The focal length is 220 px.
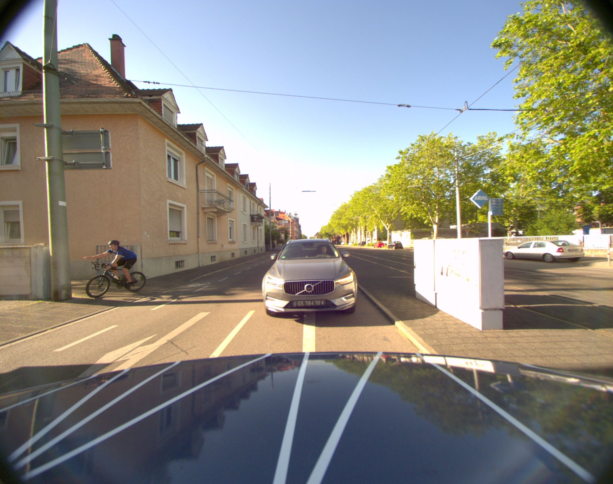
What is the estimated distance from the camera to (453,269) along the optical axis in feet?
12.3

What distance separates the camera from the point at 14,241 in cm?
972

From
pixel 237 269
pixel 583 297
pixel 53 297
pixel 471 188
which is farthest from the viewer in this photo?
pixel 471 188

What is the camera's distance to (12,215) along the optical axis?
9451 mm

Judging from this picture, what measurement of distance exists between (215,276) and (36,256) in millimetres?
6383

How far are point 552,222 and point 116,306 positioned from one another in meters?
33.9

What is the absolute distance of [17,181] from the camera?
30.2 ft

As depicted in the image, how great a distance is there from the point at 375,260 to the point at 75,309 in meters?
15.7

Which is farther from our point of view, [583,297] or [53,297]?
[53,297]

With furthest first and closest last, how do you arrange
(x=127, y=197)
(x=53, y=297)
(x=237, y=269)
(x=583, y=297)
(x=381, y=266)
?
(x=237, y=269), (x=381, y=266), (x=127, y=197), (x=53, y=297), (x=583, y=297)

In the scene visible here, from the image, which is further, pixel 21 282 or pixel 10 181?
pixel 10 181

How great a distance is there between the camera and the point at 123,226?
923cm

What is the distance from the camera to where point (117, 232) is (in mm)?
9254

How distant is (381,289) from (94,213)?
1201cm

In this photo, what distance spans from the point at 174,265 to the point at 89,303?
542cm

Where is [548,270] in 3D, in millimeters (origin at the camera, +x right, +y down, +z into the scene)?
(11564, 1246, 10330)

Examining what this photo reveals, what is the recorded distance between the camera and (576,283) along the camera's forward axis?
22.9 feet

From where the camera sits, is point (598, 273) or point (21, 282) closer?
point (21, 282)

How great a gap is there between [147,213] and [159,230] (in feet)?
3.42

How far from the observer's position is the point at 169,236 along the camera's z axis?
11660 millimetres

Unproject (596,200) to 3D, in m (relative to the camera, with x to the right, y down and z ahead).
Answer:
(49.20, -7.51, 36.71)

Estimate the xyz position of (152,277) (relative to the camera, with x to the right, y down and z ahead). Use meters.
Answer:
(-7.10, 1.50, 9.84)

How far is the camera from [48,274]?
5.96 meters
